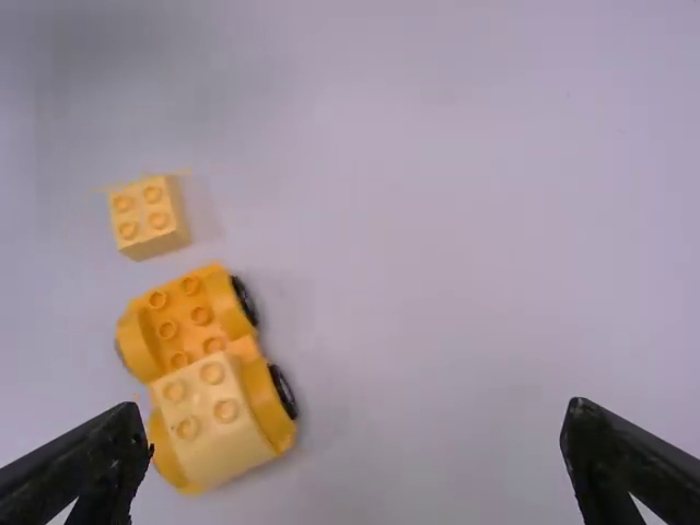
Query: Sweeping upward from the bottom border of the picture, would the yellow car be reached before the block at x=149, y=224?
Result: Yes.
Query: With pixel rows counted downward from the top edge, which has the smaller row number, the block at x=149, y=224 or the yellow car?
Result: The block.
Query: Sliding the yellow car straight sideways out of the frame, which way is the shorter trip, right or left?
Result: Left.
